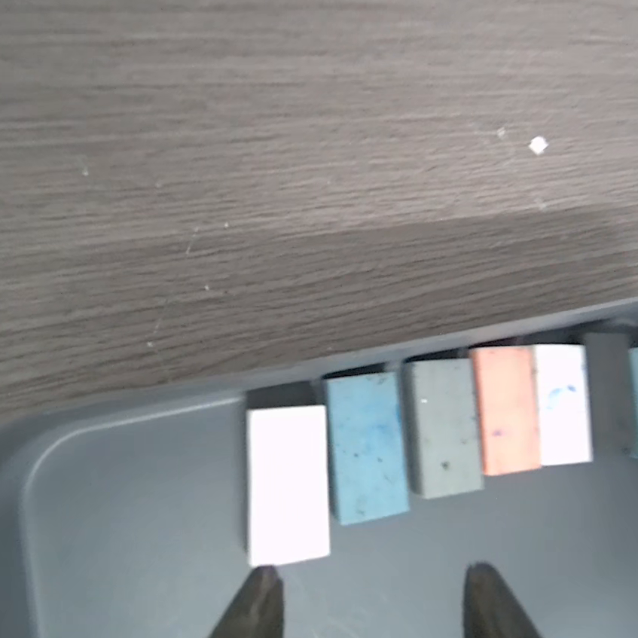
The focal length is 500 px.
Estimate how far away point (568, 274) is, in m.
0.222
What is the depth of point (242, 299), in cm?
16.7
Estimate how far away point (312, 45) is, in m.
0.186
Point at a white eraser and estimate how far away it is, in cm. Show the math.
Pixel: (288, 496)
Edge pixels: (248, 486), (327, 485)
Size in pixels = √((327 - 248)² + (486 - 485)²) = 79 px
True size ≈ 2.5 cm
Distance = focal length · true size / size in pixels = 500 · 2.5 / 79 = 15.8 cm
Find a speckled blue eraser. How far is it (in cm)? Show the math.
Pixel: (363, 399)
Edge pixels: (331, 452), (403, 445)
Size in pixels = √((403 - 331)² + (452 - 445)²) = 72 px
True size ≈ 2.5 cm
Distance = focal length · true size / size in pixels = 500 · 2.5 / 72 = 17.4 cm
